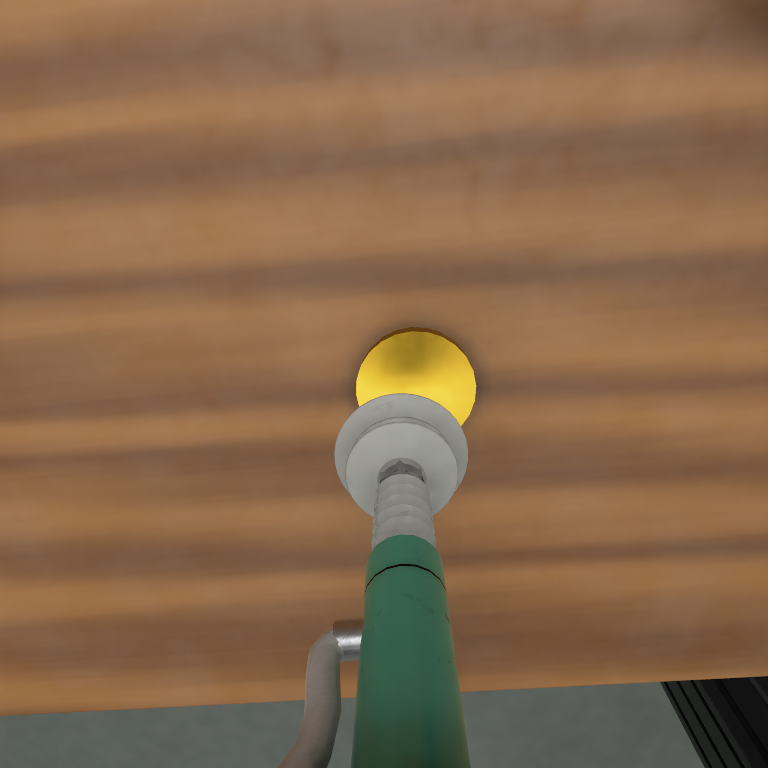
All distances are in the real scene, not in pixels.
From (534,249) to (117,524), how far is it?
256 millimetres

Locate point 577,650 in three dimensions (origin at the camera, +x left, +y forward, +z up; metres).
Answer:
(-0.108, 0.313, -0.149)

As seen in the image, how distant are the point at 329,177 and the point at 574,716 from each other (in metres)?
1.478

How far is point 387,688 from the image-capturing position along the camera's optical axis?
0.089m

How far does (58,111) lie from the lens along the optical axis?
0.797 feet

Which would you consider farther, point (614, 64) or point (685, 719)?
point (685, 719)

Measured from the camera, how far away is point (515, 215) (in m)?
0.247

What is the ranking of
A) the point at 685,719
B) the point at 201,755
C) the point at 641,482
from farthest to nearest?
the point at 201,755 → the point at 685,719 → the point at 641,482

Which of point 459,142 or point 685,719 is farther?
point 685,719

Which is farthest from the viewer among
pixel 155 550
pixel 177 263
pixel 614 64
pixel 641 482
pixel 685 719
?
pixel 685 719

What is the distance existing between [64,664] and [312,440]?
213 millimetres

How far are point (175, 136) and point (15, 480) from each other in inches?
7.79

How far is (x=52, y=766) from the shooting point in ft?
4.802

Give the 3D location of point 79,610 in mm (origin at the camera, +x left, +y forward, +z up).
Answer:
(174, 322, -130)

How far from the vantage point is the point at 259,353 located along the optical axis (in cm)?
27.1

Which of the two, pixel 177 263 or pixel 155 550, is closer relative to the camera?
pixel 177 263

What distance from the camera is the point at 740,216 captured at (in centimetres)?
24.2

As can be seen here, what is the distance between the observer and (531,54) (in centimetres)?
22.8

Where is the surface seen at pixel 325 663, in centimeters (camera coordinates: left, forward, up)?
(1.1, 10.2, -5.1)

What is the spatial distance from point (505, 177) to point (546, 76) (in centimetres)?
4.1

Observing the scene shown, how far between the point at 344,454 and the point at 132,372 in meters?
0.146

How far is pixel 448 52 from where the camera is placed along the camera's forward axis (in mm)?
229

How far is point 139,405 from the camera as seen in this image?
0.282m
